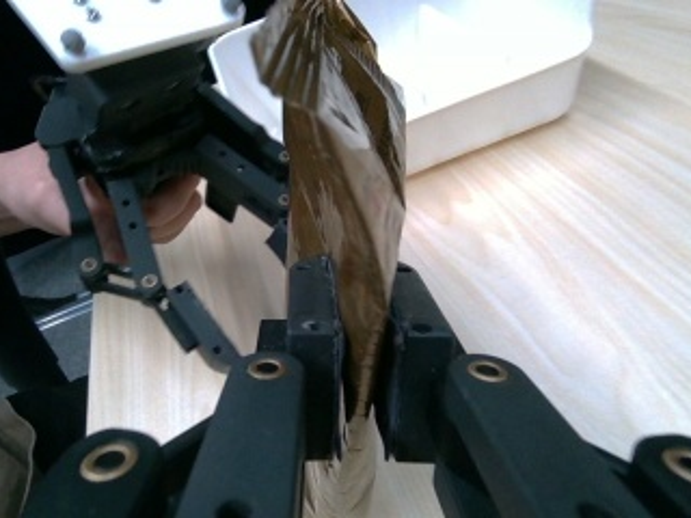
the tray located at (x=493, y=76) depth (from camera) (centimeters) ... 31.6
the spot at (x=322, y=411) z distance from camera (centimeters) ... 7.8
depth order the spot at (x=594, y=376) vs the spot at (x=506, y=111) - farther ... spot at (x=506, y=111)
